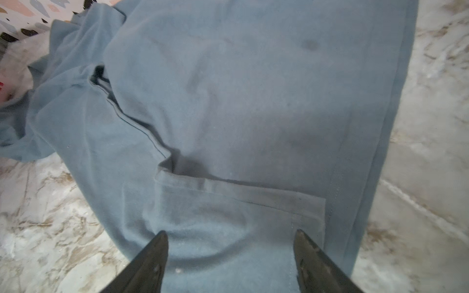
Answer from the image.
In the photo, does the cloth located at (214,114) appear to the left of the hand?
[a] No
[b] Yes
[b] Yes
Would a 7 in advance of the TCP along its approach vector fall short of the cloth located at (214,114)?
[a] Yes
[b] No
[b] No
